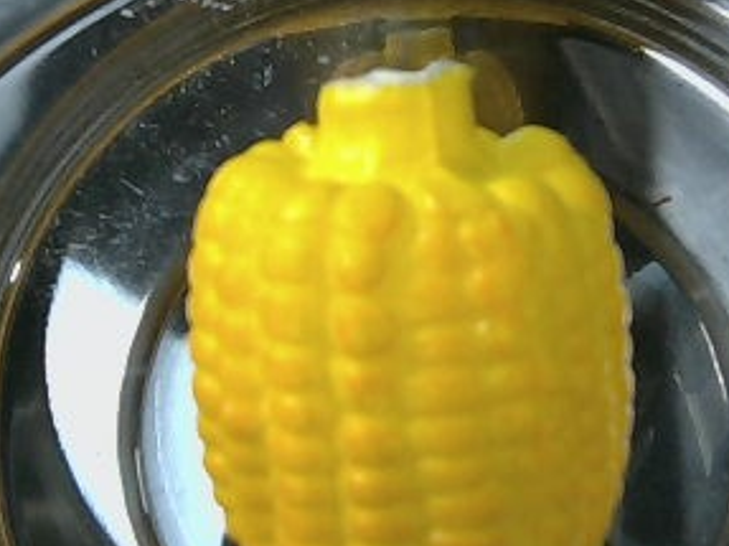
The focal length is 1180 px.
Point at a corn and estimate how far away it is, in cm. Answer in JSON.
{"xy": [410, 372], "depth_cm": 12.3}
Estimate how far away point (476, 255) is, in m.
0.123
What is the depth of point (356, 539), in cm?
12.8
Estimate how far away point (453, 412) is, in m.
0.124
